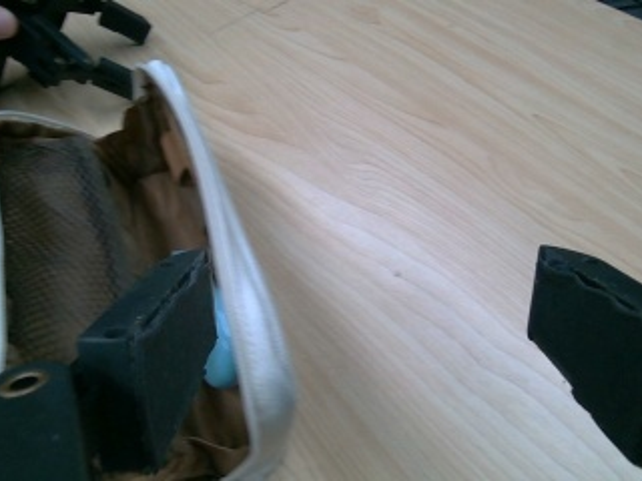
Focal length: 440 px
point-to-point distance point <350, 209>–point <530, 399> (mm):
156
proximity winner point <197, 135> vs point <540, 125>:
point <197, 135>
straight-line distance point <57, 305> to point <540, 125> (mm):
340
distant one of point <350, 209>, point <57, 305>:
point <350, 209>
